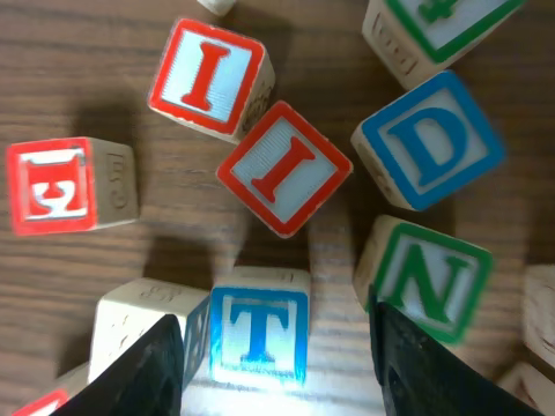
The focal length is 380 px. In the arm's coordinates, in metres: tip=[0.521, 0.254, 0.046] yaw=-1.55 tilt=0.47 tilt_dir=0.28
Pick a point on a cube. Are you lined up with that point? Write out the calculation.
Cube: at (285, 169)
Where the gripper would land: (274, 324)
Error right in the picture ≈ 0.003 m
Error up in the picture ≈ 0.047 m
Picture right, in the arm's axes = (cos(yaw), sin(yaw)) = (cos(-1.55), sin(-1.55)) = (0.021, -1.000)
Picture up, in the arm's axes = (-sin(yaw), cos(yaw)) = (1.000, 0.021)
Move = error right × picture right + error up × picture up = 0.003 × (0.021, -1.000) + 0.047 × (1.000, 0.021) = (0.047, -0.002) m
Goal = tip + move = (0.521, 0.254) + (0.047, -0.002) = (0.568, 0.252) m
Distance to move = √(0.047² + (-0.002)²) = 0.047 m
Lined up (within 0.02 m)? 0.047 ≥ 0.02, so no
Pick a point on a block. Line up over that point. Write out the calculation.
Block: at (428, 146)
Where the gripper would land: (274, 324)
Error right in the picture ≈ 0.044 m
Error up in the picture ≈ 0.052 m
Picture right, in the arm's axes = (cos(yaw), sin(yaw)) = (cos(-1.55), sin(-1.55)) = (0.021, -1.000)
Picture up, in the arm's axes = (-sin(yaw), cos(yaw)) = (1.000, 0.021)
Move = error right × picture right + error up × picture up = 0.044 × (0.021, -1.000) + 0.052 × (1.000, 0.021) = (0.053, -0.043) m
Goal = tip + move = (0.521, 0.254) + (0.053, -0.043) = (0.574, 0.211) m
Distance to move = √(0.053² + (-0.043)²) = 0.068 m
Lined up before the move (within 0.02 m)? 0.068 ≥ 0.02, so no
